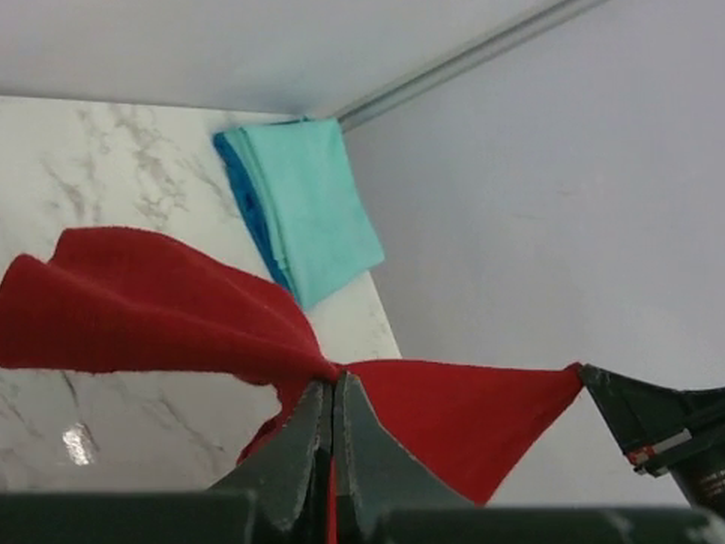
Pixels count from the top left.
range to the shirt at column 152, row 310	16.1 cm
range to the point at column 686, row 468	43.6 cm
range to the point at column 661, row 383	80.0 cm
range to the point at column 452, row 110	84.4 cm
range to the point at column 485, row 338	88.5 cm
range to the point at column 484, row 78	81.9 cm
